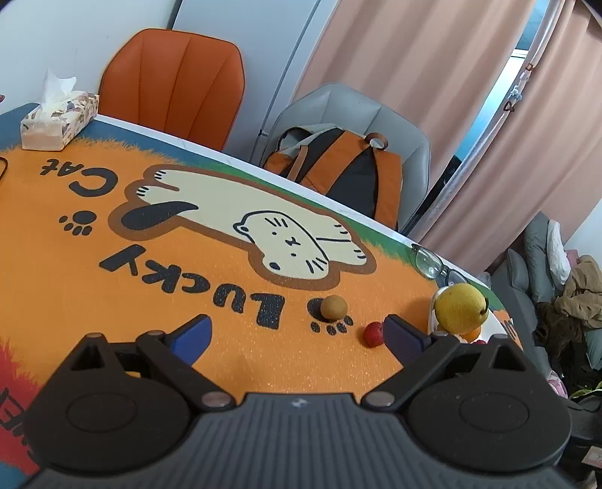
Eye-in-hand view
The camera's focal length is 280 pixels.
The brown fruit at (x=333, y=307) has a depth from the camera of 270 mm.
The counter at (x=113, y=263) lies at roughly 218 mm from the camera.
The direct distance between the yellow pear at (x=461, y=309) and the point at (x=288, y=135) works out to 609 mm.
